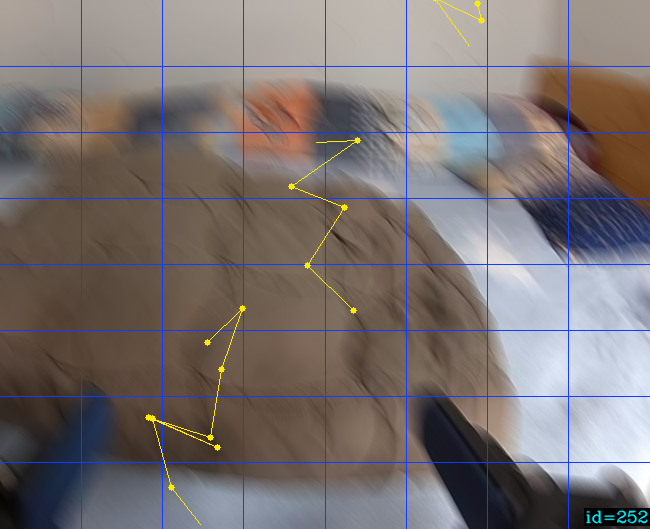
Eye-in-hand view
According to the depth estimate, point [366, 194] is 403 millimetres from the camera.
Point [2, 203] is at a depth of 548 millimetres.
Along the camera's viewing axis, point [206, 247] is 267 millimetres out.
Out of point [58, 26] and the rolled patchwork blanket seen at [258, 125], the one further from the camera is point [58, 26].
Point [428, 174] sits 865 millimetres from the camera.
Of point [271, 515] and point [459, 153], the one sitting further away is point [459, 153].
